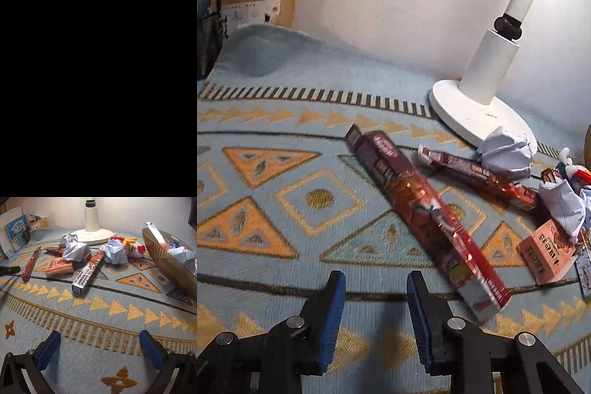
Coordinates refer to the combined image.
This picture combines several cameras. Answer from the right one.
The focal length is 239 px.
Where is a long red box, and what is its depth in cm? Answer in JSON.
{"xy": [423, 213], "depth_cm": 14.8}
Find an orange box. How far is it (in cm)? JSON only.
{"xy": [546, 250], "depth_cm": 15.1}
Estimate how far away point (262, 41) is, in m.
0.20
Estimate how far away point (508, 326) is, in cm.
13.4
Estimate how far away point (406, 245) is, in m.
0.15
